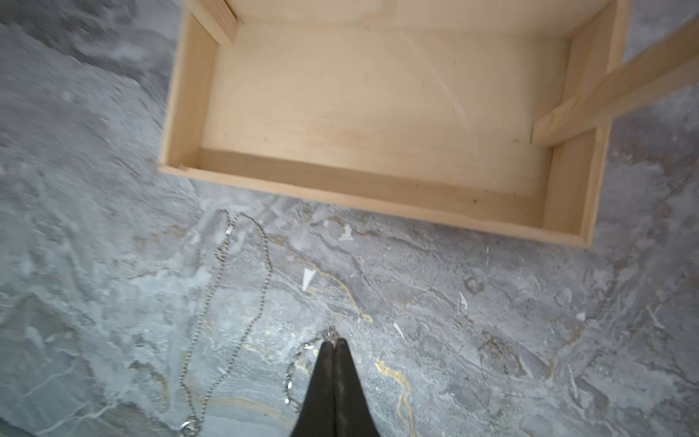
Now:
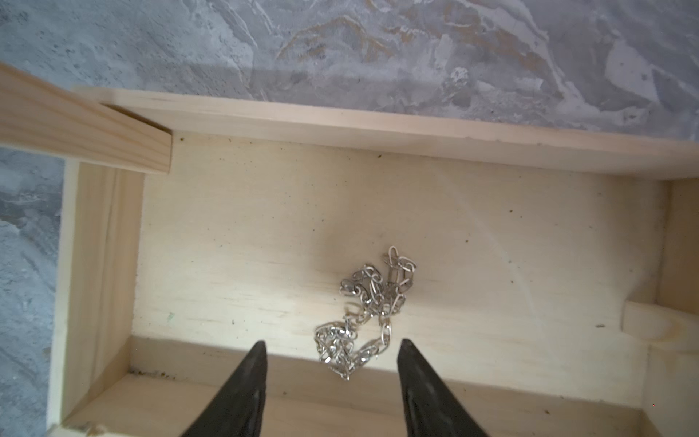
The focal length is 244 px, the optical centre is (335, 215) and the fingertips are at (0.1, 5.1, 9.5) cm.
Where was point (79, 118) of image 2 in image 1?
out of view
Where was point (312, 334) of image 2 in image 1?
[315, 147]
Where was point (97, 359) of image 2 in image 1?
[184, 143]
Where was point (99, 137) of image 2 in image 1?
out of view
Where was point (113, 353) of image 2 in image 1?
[191, 148]
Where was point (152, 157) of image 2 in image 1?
[227, 27]
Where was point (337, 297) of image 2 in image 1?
[334, 122]
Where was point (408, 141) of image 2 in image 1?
[381, 9]
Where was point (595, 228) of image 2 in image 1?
[515, 73]
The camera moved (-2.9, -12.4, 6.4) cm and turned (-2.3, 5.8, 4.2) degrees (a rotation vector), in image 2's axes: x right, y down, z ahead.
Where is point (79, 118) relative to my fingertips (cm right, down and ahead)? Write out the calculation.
In image 1: out of view, so can't triangulate
Estimated depth ≈ 9.5 cm
Right of the camera ≈ -10.0 cm
Down from the camera ≈ -3.5 cm
From the fingertips = (right, down, depth) - fingertips = (-10.0, -3.5, 9.5) - (0.1, 5.1, 9.5) = (-10.1, -8.6, 0.0) cm
Between the fingers? no
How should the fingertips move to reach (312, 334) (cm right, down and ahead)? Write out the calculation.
In image 1: (315, 147)
Lens distortion: small
Corrected for the turn = (315, 147) rotated by (2.3, -5.8, -4.2) degrees = (284, 138)
Shift in y = 138 - 334 = -196 px
Pixels from centre = 138 - 215 = -77 px
Depth = (focal length × move down - pixels from centre × move ahead) / shift = (244 × (-12.4) - (-77) × 6.4) / (-196) = (-3025.6 - (-492.8)) / (-196) = -2532.8 / (-196) = 12.9 cm
Right of the camera ≈ -1.2 cm
Down from the camera ≈ 5.9 cm
From the fingertips = (right, down, depth) - fingertips = (-1.2, 5.9, 12.9) - (0.1, 5.1, 9.5) = (-1.3, 0.8, 3.4) cm
Between the fingers? no
